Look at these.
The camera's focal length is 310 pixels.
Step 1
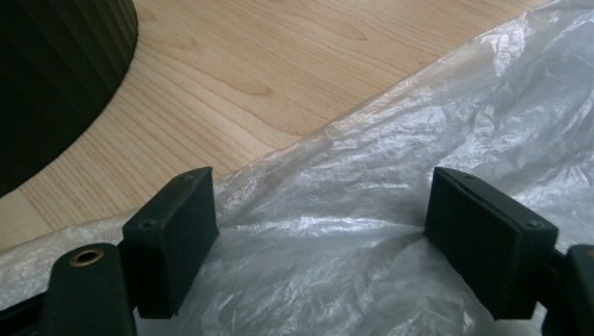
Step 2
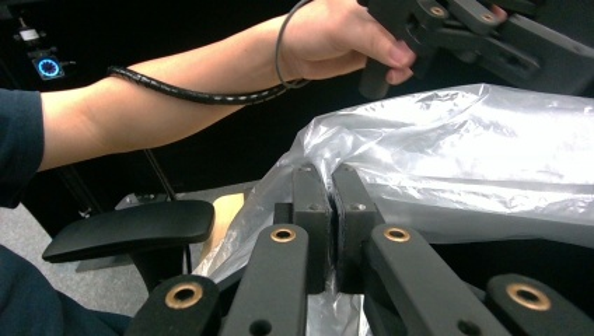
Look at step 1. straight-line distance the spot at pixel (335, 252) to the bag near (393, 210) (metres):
0.025
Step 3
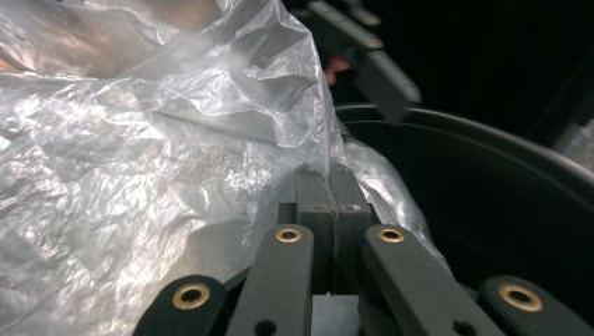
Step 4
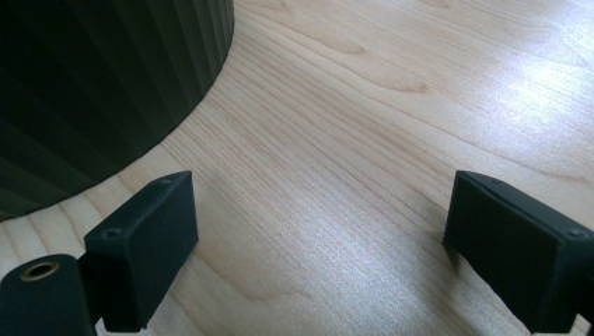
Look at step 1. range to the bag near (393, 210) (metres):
0.105
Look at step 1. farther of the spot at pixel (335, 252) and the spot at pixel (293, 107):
spot at pixel (293, 107)
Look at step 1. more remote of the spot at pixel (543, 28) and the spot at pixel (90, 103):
spot at pixel (543, 28)
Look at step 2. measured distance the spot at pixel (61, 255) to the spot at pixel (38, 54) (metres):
0.944
